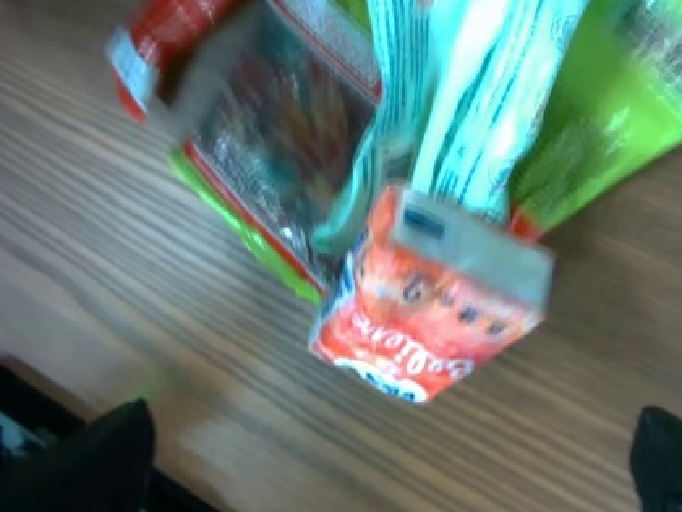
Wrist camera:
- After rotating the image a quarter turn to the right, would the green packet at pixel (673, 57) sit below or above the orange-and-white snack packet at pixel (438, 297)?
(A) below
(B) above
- A
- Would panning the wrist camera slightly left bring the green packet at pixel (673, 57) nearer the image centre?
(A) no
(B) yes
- A
